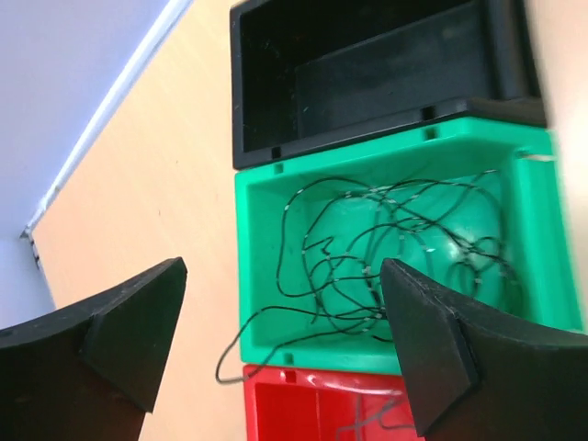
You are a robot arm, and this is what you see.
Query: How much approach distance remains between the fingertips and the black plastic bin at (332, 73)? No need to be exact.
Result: About 20 cm, forward only.
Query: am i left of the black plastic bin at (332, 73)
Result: yes
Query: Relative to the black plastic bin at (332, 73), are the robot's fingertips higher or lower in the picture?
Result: In the picture, the robot's fingertips appear lower than the black plastic bin at (332, 73).
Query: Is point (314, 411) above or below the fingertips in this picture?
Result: Point (314, 411) appears below the fingertips in the picture.
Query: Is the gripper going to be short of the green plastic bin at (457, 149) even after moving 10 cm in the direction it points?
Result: no
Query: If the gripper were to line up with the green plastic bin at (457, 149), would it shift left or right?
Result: I'd say right.
